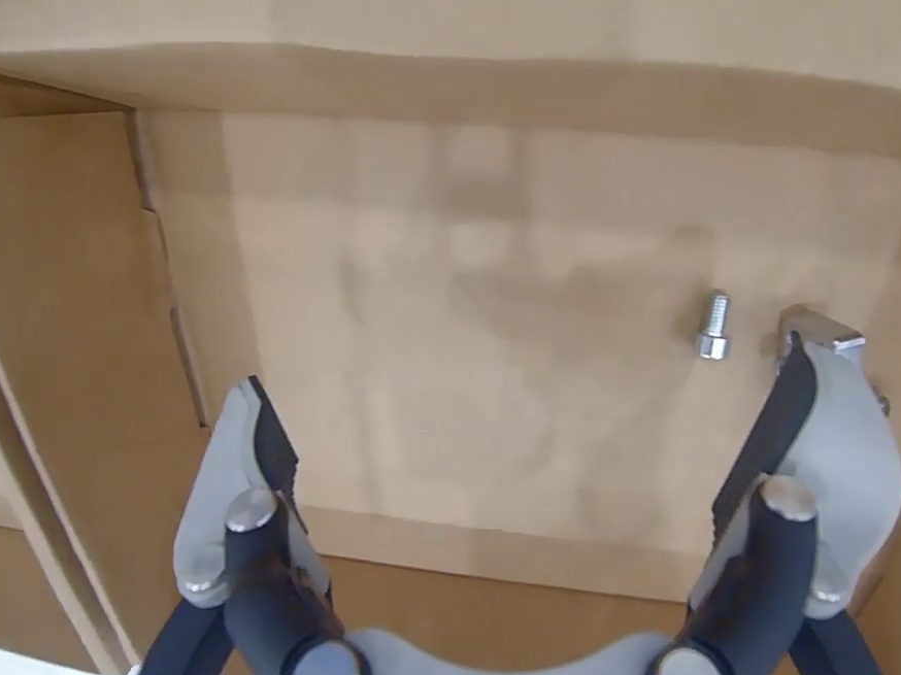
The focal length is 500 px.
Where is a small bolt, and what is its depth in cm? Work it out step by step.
Pixel: (714, 328)
Endpoints: (712, 360), (715, 291)
Size in the image = √((715 - 712)² + (360 - 291)²) = 69 px
Actual size ≈ 2.3 cm
Depth = focal length · actual size / size in the image = 500 · 2.3 / 69 = 16.7 cm
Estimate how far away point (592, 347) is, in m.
0.179
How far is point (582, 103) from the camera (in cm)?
11.9
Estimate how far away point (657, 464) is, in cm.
19.7
